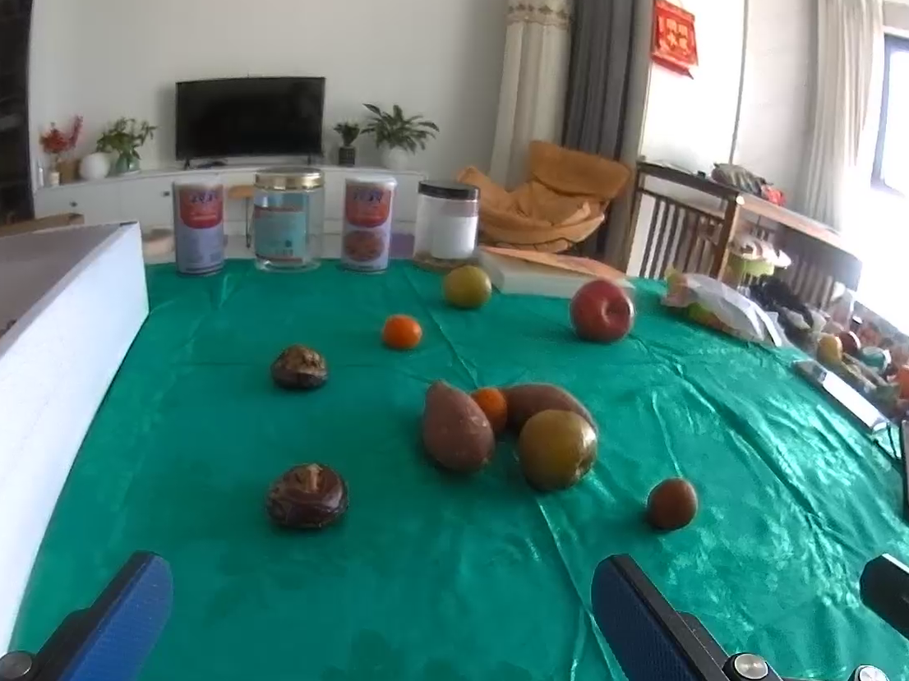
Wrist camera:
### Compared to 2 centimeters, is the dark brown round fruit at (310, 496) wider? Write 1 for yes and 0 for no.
1

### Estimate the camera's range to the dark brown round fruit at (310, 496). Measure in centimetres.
25.4

